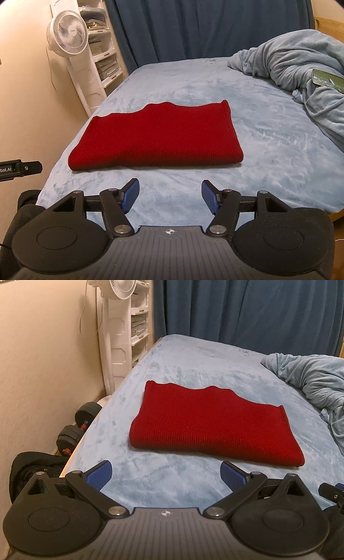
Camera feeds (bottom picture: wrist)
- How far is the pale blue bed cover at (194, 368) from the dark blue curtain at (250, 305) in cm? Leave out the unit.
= 97.0
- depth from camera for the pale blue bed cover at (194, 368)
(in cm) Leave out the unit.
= 83.0
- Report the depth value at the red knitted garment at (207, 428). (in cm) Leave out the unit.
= 40.5
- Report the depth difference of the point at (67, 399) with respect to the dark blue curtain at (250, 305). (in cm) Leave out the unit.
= -23.6
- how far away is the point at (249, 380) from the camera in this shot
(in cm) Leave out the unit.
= 79.3
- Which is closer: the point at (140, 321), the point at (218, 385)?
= point at (218, 385)
